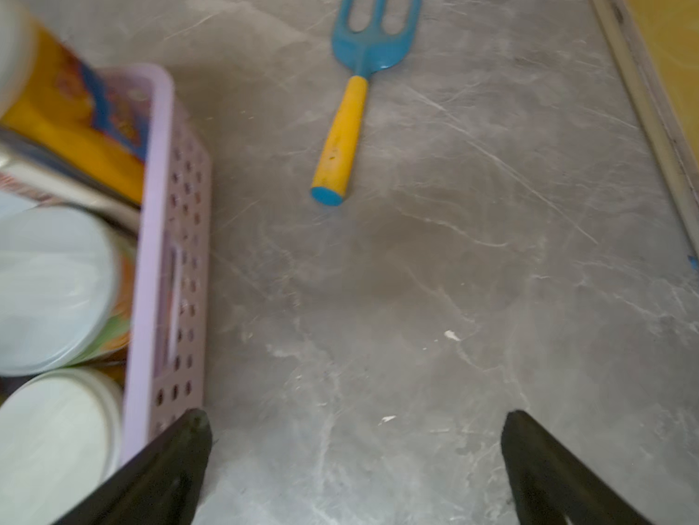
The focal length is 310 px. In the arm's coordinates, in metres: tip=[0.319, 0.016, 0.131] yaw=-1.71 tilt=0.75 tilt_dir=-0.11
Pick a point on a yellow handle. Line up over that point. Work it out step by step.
Yellow handle: at (337, 160)
Going straight down, the gripper lands at: (356, 380)
Error right in the image ≈ -0.014 m
Error up in the image ≈ 0.146 m
Image right, in the arm's axes = (cos(yaw), sin(yaw)) = (cos(-1.71), sin(-1.71)) = (-0.139, -0.990)
Image up, in the arm's axes = (-sin(yaw), cos(yaw)) = (0.990, -0.139)
Move = error right * image right + error up * image up = -0.014 * (-0.139, -0.990) + 0.146 * (0.990, -0.139) = (0.146, -0.006) m
New position = tip + move = (0.319, 0.016) + (0.146, -0.006) = (0.465, 0.010) m
Distance to move = sqrt(0.146^2 + (-0.006)^2) = 0.146 m
Lined up already (within 0.02 m)? 0.146 >= 0.02, so no
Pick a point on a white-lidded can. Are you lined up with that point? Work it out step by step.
White-lidded can: at (42, 293)
Going straight down, the gripper lands at: (356, 380)
Error right in the image ≈ -0.155 m
Error up in the image ≈ 0.044 m
Image right, in the arm's axes = (cos(yaw), sin(yaw)) = (cos(-1.71), sin(-1.71)) = (-0.139, -0.990)
Image up, in the arm's axes = (-sin(yaw), cos(yaw)) = (0.990, -0.139)
Move = error right * image right + error up * image up = -0.155 * (-0.139, -0.990) + 0.044 * (0.990, -0.139) = (0.065, 0.147) m
New position = tip + move = (0.319, 0.016) + (0.065, 0.147) = (0.384, 0.163) m
Distance to move = sqrt(0.065^2 + 0.147^2) = 0.161 m
Lined up (within 0.02 m)? 0.161 >= 0.02, so no
